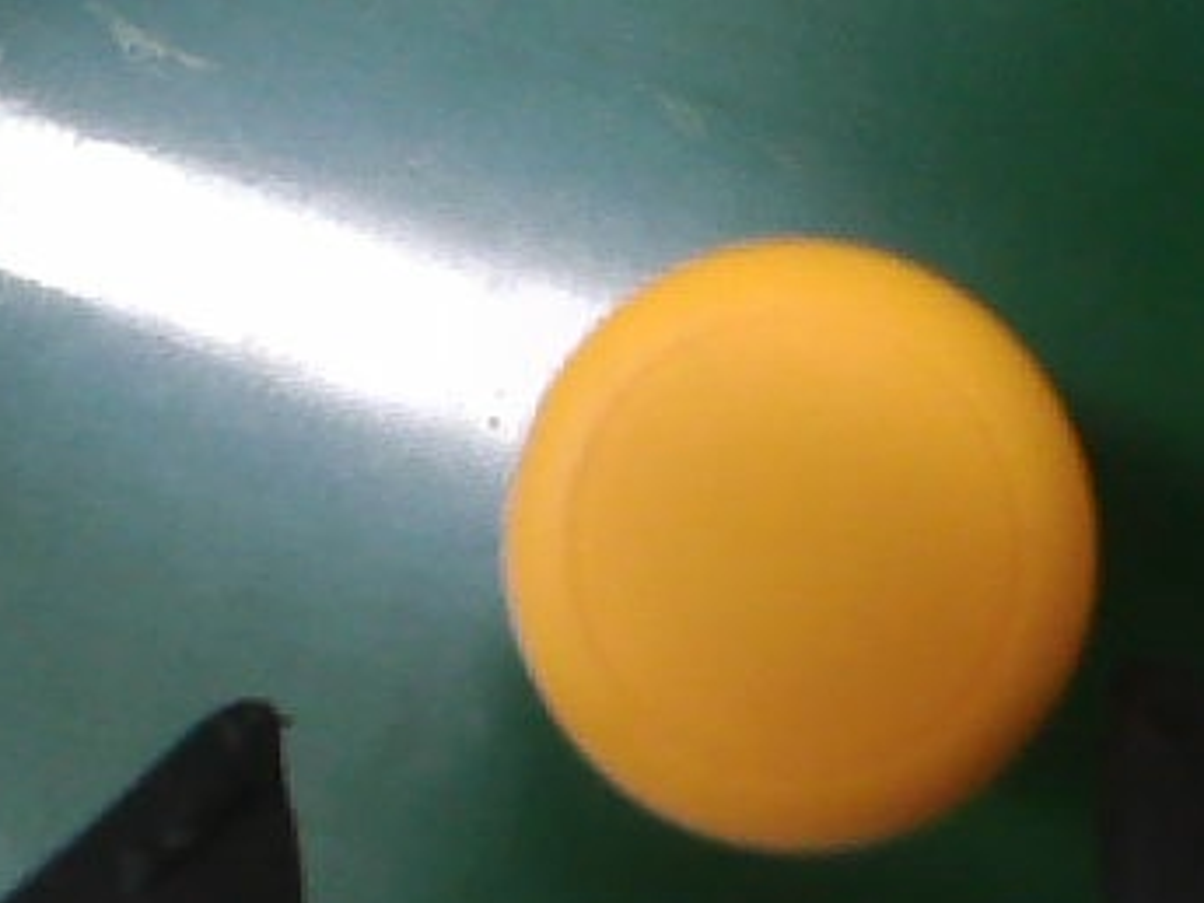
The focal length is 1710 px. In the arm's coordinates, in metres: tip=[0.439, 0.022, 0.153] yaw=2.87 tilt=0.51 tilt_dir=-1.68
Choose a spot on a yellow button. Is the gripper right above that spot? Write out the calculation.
Yellow button: pixel (806, 537)
Spot straight below the gripper: (712, 817)
Gap right in the picture: about 0.008 m
Gap up in the picture: about 0.018 m
Picture right, in the arm's axes = (cos(yaw), sin(yaw)) = (cos(2.87), sin(2.87)) = (-0.963, 0.268)
Picture up, in the arm's axes = (-sin(yaw), cos(yaw)) = (-0.268, -0.963)
Move = gap right * picture right + gap up * picture up = 0.008 * (-0.963, 0.268) + 0.018 * (-0.268, -0.963) = (-0.013, -0.015) m
New position = tip + move = (0.439, 0.022) + (-0.013, -0.015) = (0.426, 0.007) m
Distance to move = sqrt((-0.013)^2 + (-0.015)^2) = 0.01985 m
Lined up (within 0.02 m)? 0.01985 < 0.02, so yes
